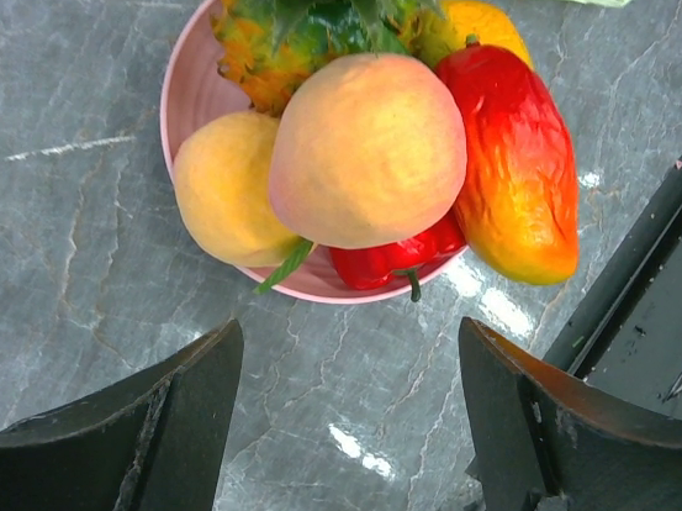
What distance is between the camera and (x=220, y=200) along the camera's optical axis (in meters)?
0.213

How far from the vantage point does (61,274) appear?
27.3 cm

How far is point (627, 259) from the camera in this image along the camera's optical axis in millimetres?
359

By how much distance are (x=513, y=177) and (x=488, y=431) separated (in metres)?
0.116

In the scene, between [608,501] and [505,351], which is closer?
[608,501]

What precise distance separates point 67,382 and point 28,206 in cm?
10.0

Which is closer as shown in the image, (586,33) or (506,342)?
(506,342)

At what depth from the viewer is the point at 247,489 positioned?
11.32 inches

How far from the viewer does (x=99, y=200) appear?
277 millimetres

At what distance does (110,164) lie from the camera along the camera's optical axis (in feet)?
0.915

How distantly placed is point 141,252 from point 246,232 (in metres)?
0.097

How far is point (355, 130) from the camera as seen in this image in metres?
0.158

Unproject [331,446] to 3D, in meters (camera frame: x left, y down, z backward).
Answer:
(0.006, 0.119, -0.297)

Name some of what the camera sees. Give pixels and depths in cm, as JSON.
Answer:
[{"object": "pink plate", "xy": [188, 73], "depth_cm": 27.0}, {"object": "mango", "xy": [516, 159], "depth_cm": 19.5}, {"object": "grey table", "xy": [64, 257], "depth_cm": 27.3}, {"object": "pineapple", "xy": [279, 29], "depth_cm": 16.1}, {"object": "bright red pepper", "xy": [386, 261], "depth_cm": 23.2}]

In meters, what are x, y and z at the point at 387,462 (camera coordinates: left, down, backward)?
(-0.030, 0.132, -0.303)

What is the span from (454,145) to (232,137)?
10.1 centimetres

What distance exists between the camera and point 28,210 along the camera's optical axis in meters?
0.271

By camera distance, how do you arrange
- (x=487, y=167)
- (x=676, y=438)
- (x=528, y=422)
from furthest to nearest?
1. (x=487, y=167)
2. (x=528, y=422)
3. (x=676, y=438)
